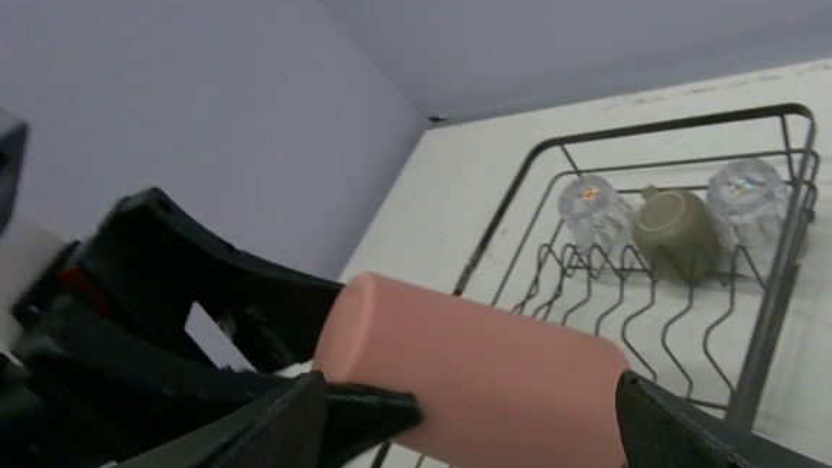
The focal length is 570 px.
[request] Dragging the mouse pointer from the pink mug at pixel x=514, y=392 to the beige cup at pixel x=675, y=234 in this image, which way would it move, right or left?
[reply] right
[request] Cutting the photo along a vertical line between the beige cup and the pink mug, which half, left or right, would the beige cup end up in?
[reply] right
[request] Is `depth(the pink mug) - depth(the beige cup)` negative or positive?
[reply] negative
